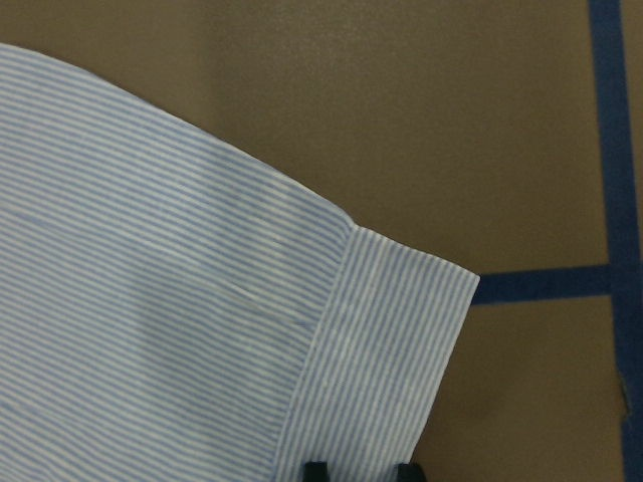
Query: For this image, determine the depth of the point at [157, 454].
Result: about 151 millimetres
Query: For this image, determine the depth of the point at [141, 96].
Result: about 157 millimetres
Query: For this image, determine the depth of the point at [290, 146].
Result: about 154 millimetres
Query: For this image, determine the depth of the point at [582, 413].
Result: about 150 millimetres
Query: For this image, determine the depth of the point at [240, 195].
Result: about 153 millimetres
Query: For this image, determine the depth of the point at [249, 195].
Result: about 153 millimetres
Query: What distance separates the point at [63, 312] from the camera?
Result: about 157 millimetres
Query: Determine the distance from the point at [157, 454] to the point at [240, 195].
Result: about 89 millimetres
